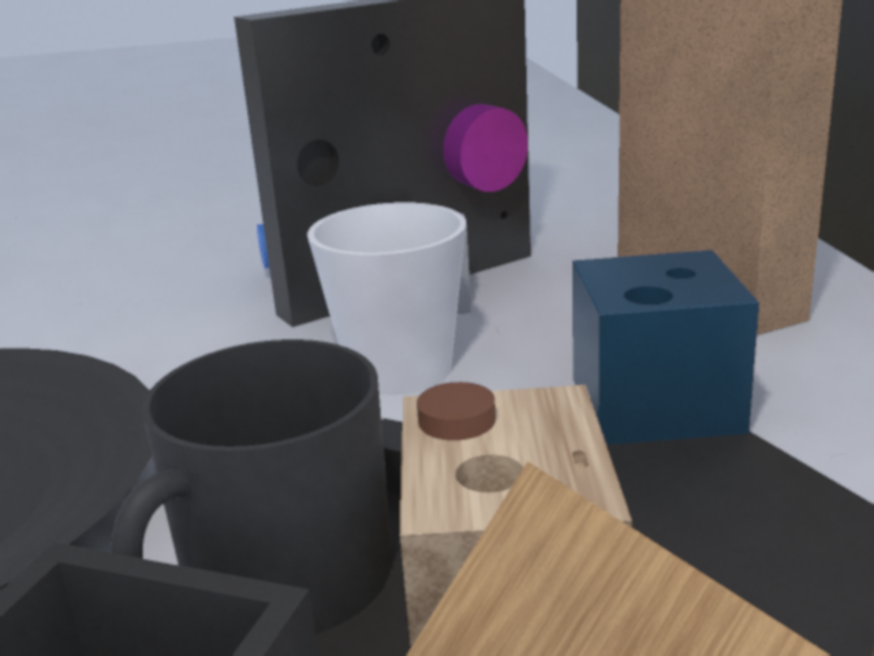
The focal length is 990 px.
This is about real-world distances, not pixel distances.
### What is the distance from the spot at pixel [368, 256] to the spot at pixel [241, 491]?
17.3 cm

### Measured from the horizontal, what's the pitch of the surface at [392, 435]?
0 deg

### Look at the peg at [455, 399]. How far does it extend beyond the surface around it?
0.9 cm

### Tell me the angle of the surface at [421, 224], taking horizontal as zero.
81 deg

